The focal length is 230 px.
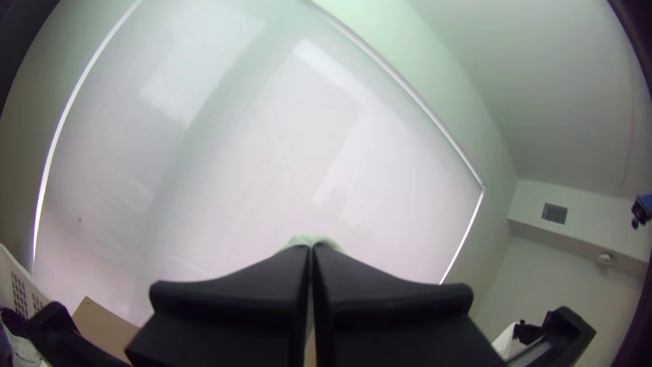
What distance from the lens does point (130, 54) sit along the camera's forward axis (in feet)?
1.65

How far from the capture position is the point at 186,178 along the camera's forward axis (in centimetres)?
63.8

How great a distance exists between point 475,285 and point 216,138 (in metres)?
1.83

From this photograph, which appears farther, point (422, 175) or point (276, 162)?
point (422, 175)

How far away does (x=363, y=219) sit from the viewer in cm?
86.3

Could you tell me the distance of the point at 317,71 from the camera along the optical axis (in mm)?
725

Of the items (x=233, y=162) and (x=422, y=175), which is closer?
(x=233, y=162)

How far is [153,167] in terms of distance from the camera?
597 mm

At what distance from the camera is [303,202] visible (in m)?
0.78

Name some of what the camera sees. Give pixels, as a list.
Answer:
- shirt (308, 240)

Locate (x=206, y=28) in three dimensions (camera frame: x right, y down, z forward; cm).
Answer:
(-33.6, -52.0, 57.7)

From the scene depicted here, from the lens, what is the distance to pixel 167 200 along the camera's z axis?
0.62m

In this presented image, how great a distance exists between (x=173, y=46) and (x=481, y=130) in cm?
150.8

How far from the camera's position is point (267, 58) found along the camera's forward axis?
66.3cm

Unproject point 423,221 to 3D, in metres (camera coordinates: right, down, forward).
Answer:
(0.522, 0.155, 0.979)

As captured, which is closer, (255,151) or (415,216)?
(255,151)

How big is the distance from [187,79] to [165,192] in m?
0.35

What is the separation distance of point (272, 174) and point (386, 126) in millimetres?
464
